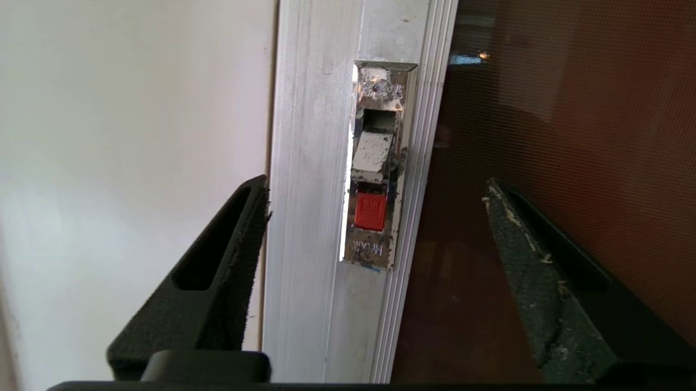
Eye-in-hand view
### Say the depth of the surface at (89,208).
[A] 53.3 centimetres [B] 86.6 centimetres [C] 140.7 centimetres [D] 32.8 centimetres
[A]

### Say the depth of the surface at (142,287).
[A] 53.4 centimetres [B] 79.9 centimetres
[A]

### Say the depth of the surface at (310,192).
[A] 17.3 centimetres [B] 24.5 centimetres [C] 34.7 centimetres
[A]

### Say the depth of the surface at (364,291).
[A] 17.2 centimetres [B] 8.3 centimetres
[A]

